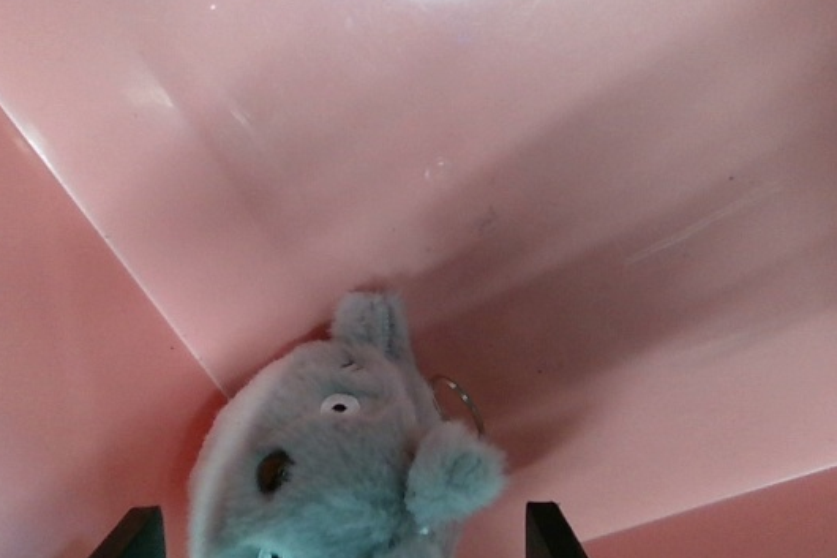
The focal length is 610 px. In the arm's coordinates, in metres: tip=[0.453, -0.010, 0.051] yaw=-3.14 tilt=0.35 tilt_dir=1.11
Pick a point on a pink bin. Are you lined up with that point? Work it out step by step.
Pink bin: at (619, 147)
Going straight down, the gripper lands at: (345, 514)
Gap right in the image ≈ 0.068 m
Gap up in the image ≈ 0.088 m
Image right, in the arm's axes = (cos(yaw), sin(yaw)) = (cos(-3.14), sin(-3.14)) = (-1.000, -0.002)
Image up, in the arm's axes = (-sin(yaw), cos(yaw)) = (0.002, -1.000)
Move = gap right × image right + gap up × image up = 0.068 × (-1.000, -0.002) + 0.088 × (0.002, -1.000) = (-0.068, -0.088) m
New position = tip + move = (0.453, -0.010) + (-0.068, -0.088) = (0.385, -0.098) m
Distance to move = √((-0.068)² + (-0.088)²) = 0.111 m
Lined up (within 0.02 m)? 0.111 ≥ 0.02, so no
